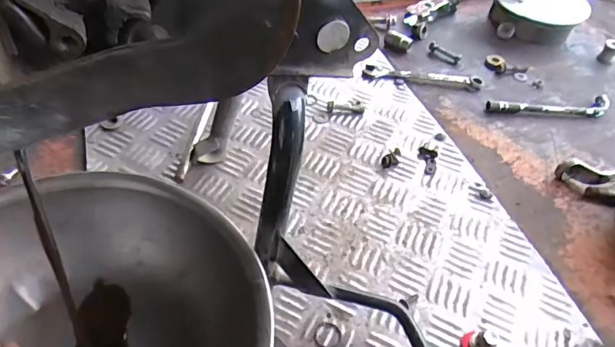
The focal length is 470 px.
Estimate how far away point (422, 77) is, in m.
0.630
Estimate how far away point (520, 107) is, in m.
0.606
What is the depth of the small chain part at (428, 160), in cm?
53.2
